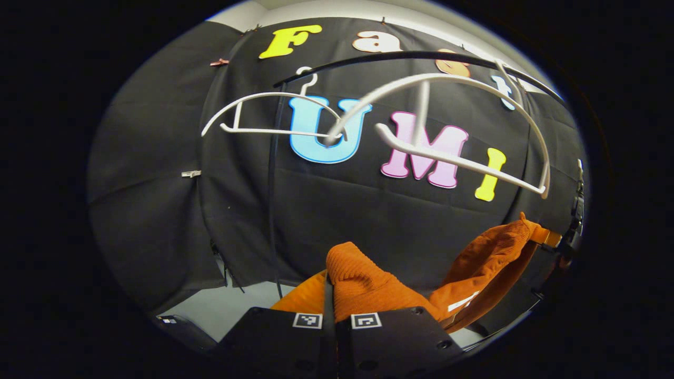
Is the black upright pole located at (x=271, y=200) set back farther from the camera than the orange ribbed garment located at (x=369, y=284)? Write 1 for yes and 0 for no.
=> 1
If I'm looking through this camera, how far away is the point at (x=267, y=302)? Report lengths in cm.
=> 84.7 centimeters
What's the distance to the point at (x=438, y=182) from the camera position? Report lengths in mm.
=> 613 millimeters
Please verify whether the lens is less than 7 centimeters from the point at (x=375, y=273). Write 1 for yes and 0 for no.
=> 0
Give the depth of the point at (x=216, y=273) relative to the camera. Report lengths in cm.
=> 83.4 centimeters
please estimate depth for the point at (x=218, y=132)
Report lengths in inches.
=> 25.5 inches
